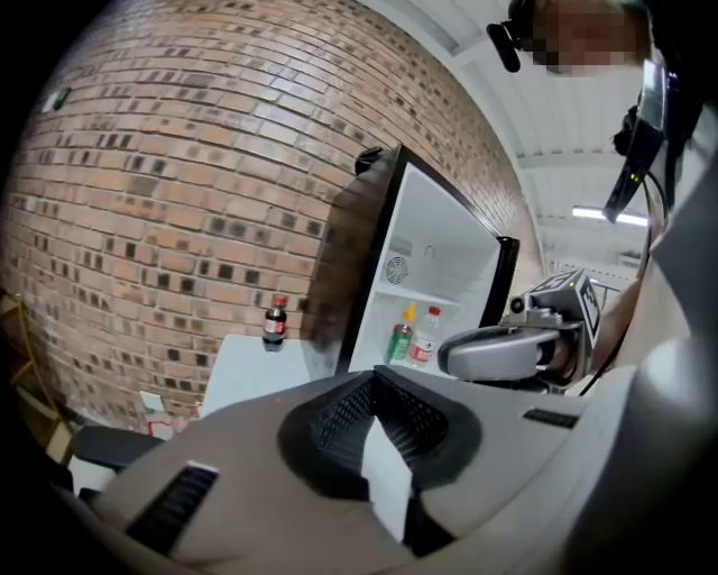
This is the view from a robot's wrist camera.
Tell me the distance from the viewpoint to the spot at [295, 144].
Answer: ~38.6 cm
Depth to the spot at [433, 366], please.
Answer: ~45.6 cm
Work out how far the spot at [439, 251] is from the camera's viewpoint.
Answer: ~56.6 cm
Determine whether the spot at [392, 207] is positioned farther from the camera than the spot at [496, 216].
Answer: no
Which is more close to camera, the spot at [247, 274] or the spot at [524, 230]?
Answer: the spot at [247, 274]
